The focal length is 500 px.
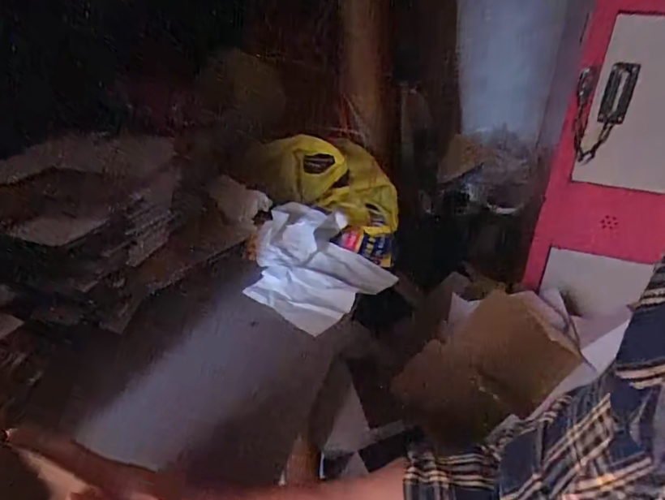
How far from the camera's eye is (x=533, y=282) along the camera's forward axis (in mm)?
939

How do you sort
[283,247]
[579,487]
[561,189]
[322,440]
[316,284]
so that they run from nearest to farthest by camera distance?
[579,487] < [316,284] < [283,247] < [322,440] < [561,189]

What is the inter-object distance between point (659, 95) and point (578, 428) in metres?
0.782

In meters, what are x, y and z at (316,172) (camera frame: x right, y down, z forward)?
(-0.027, -0.131, 0.841)

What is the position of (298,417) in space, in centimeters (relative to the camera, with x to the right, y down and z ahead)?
(-5.1, 25.6, 76.2)

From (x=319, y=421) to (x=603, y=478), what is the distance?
0.625 metres

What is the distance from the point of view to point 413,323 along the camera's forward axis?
759 mm

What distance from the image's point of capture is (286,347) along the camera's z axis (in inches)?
28.71

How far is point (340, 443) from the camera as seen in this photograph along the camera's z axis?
789mm

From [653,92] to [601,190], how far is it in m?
0.170

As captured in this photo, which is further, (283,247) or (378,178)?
(378,178)

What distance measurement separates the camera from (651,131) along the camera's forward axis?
33.55 inches

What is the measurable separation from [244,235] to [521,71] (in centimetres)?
56.7

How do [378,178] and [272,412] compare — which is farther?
[378,178]

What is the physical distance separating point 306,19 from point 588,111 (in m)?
0.546

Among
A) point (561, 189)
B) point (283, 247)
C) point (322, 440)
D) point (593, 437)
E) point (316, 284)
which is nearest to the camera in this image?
point (593, 437)

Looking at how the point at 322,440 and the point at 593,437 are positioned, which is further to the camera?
the point at 322,440

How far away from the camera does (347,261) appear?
27.07 inches

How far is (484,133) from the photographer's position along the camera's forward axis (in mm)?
1096

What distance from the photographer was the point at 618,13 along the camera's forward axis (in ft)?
2.416

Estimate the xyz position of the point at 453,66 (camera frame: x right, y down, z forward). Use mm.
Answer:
(163, -247, 670)

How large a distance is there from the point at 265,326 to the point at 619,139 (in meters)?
0.663

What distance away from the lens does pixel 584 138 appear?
819 mm
